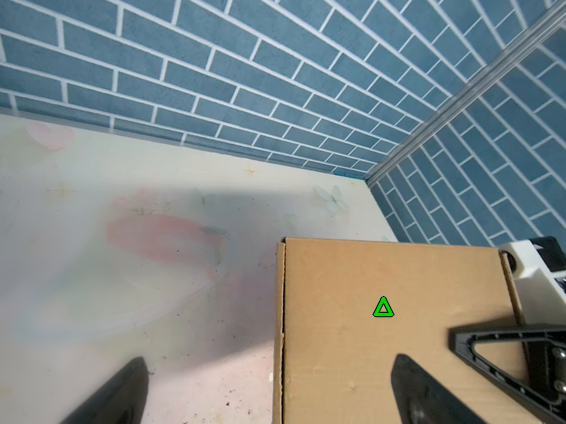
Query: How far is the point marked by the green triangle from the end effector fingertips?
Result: approximately 14.7 cm
